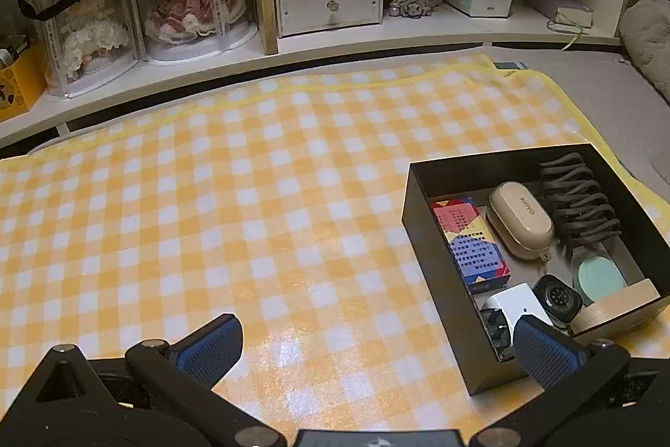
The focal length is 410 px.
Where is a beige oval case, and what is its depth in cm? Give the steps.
Location: (517, 216)
Endpoints: (497, 186), (546, 260)
Size in pixels = √((546 − 497)² + (260 − 186)²) = 89 px
Physical size ≈ 8.1 cm
Distance from the camera = focal length × physical size ÷ size in pixels = 410 × 8.1 ÷ 89 = 37.3 cm
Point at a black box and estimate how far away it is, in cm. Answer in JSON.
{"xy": [459, 176], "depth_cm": 36.4}
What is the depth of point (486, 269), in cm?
32.9
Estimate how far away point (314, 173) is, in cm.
39.9
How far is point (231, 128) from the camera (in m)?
0.43
